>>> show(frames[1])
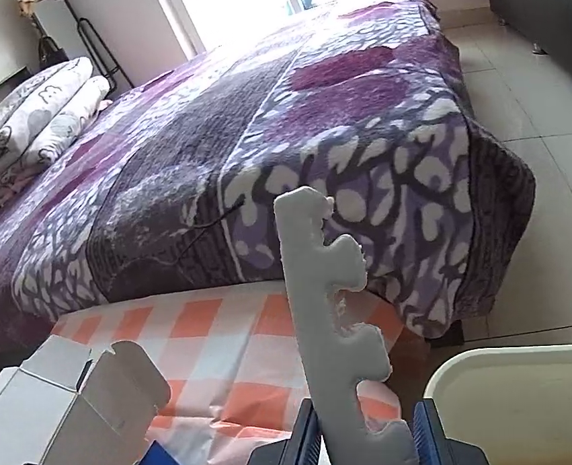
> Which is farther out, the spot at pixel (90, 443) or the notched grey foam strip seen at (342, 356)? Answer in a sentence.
The spot at pixel (90, 443) is deeper.
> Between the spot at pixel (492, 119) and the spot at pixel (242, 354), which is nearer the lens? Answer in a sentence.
The nearer one is the spot at pixel (242, 354).
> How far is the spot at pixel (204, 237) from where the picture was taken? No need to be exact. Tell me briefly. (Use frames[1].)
50 centimetres from the camera.
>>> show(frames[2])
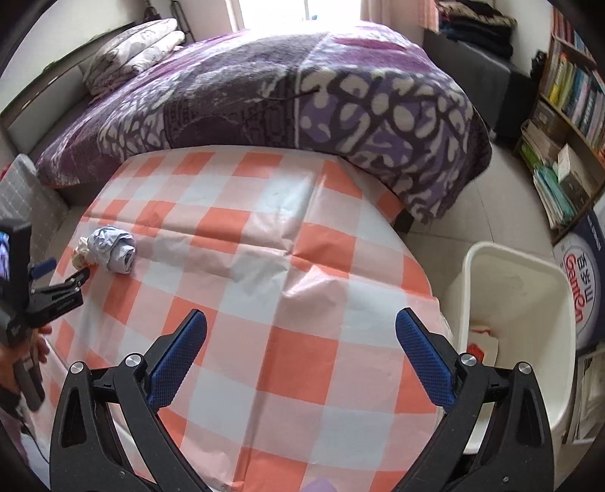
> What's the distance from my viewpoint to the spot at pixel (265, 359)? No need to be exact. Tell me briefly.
Estimated at 17 centimetres.
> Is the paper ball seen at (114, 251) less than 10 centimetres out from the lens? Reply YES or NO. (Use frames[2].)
NO.
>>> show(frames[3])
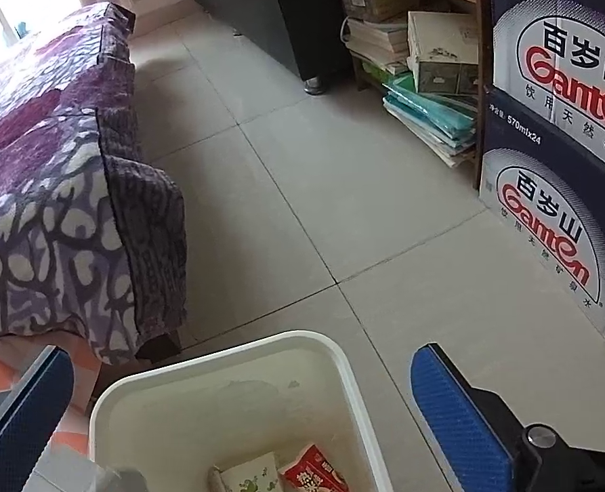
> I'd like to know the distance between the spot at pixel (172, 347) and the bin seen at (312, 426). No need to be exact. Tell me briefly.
Looks like 28 centimetres.
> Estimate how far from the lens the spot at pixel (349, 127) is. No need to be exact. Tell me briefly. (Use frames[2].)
Looks like 29 centimetres.
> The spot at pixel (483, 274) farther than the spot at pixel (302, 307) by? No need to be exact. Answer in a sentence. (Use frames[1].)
The gap is 31 centimetres.
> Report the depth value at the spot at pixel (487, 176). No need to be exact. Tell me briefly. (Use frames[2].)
61 centimetres, roughly.
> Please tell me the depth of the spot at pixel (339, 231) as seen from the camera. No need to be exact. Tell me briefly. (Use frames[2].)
Depth: 24 centimetres.
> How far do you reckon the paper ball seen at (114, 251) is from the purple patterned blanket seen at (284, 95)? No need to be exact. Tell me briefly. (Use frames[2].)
Roughly 31 centimetres.
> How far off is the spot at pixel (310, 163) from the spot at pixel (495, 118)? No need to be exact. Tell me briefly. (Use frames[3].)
~43 centimetres
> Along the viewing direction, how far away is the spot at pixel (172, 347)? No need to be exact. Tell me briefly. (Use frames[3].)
Roughly 63 centimetres.
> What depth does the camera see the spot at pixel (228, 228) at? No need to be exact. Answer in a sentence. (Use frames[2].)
It's about 23 centimetres away.
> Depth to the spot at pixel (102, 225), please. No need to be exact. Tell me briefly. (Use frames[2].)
Estimated at 27 centimetres.
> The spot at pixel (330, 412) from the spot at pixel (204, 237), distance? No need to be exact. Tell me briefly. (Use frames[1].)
41 centimetres or so.
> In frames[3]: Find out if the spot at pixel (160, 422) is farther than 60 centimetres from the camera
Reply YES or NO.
NO.
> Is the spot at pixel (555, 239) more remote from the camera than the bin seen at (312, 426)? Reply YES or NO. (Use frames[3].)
YES.
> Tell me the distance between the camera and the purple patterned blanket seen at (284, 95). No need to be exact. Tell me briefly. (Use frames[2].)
29 centimetres or so.
